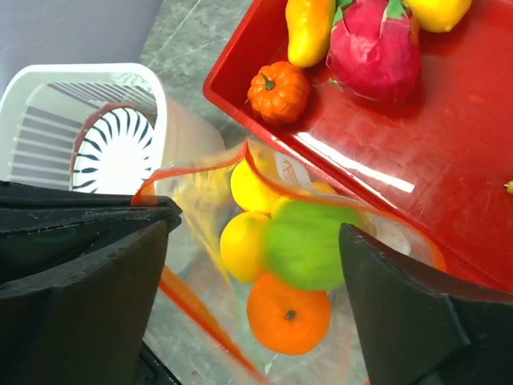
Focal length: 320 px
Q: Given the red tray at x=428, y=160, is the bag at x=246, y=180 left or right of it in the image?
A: left
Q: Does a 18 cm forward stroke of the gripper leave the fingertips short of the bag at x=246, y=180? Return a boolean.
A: false
